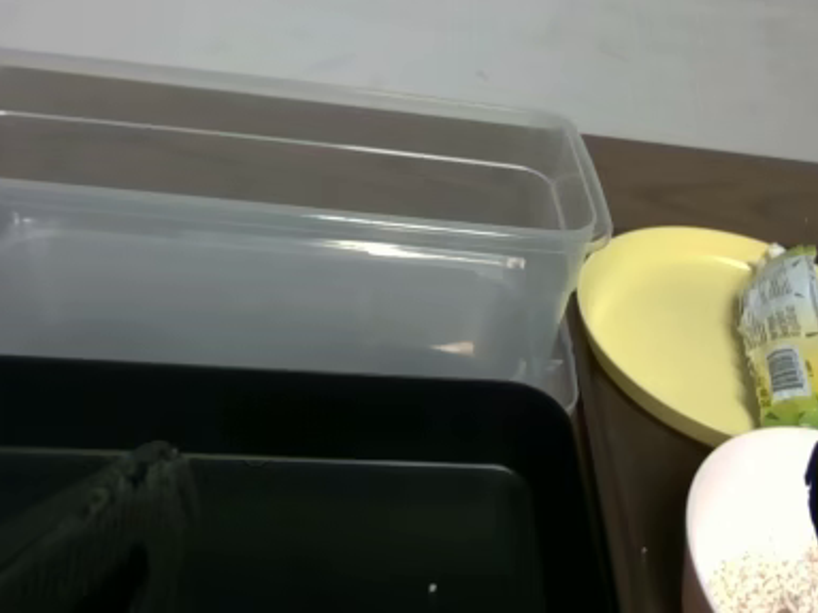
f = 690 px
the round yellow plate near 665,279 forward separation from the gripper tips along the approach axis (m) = 0.302
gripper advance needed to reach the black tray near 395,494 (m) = 0.132
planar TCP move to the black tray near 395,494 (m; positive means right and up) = -0.041, -0.145
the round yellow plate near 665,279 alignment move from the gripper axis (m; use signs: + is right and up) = 0.105, -0.144
